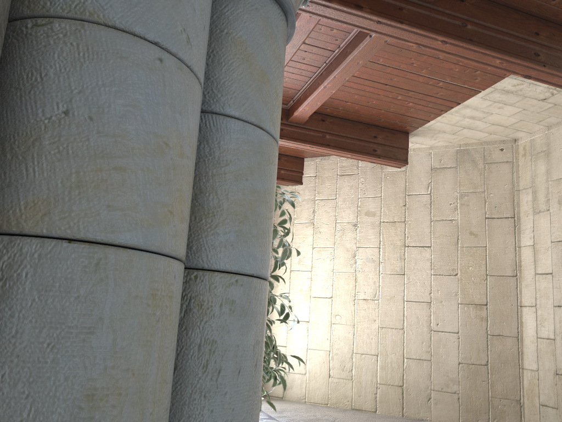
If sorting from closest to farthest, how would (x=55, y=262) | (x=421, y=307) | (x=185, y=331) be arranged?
1. (x=55, y=262)
2. (x=185, y=331)
3. (x=421, y=307)

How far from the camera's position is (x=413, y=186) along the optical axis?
6.23 meters

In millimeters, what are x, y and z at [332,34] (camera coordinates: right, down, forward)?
(424, -1626, 3971)

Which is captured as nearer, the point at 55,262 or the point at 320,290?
the point at 55,262

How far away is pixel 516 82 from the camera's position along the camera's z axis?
454 cm

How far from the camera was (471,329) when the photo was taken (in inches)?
221

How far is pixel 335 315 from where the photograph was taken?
6.34 metres

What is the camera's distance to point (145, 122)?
1.73ft

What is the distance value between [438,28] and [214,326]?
3.19 m

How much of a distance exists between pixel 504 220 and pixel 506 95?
156 centimetres

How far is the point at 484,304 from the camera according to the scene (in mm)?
5616

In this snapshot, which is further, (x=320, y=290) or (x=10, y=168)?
(x=320, y=290)

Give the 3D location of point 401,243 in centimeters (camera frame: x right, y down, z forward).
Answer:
(152, 13, 615)

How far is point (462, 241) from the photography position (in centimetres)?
585

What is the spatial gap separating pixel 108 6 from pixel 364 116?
204 inches

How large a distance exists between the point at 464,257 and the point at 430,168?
3.94 feet

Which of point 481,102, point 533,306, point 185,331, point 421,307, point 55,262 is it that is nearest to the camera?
point 55,262

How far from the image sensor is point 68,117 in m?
0.49

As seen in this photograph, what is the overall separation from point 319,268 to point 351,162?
4.99 feet

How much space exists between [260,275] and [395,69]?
415 cm

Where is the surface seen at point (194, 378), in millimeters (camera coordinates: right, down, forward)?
(-116, 194, 652)

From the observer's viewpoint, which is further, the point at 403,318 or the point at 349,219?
the point at 349,219

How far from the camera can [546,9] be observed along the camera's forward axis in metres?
3.49
